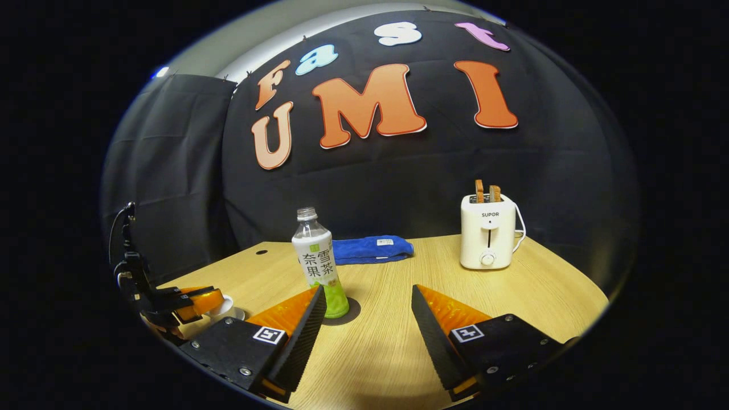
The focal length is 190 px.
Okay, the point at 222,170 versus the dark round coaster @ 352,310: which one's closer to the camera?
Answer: the dark round coaster @ 352,310
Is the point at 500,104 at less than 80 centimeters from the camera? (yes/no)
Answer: yes
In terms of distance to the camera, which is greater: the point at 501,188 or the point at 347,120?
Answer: the point at 347,120
